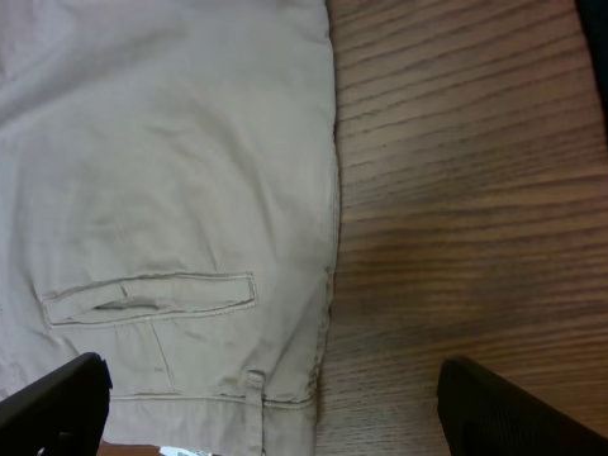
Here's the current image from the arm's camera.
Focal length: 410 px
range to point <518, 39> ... 9.0 inches
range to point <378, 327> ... 9.9 inches
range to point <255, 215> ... 10.2 inches
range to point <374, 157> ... 9.6 inches
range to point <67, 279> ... 11.1 inches
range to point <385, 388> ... 10.0 inches
